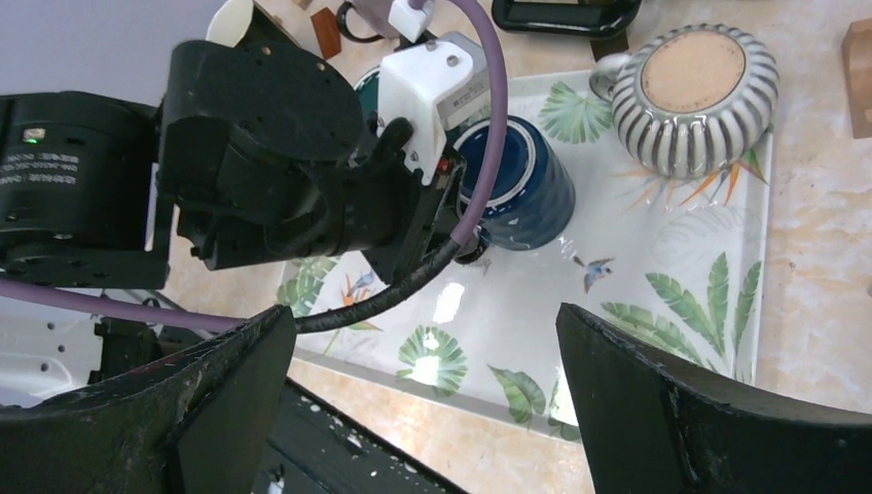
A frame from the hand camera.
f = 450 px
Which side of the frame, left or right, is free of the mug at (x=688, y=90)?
left
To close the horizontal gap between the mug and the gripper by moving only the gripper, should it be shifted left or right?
right
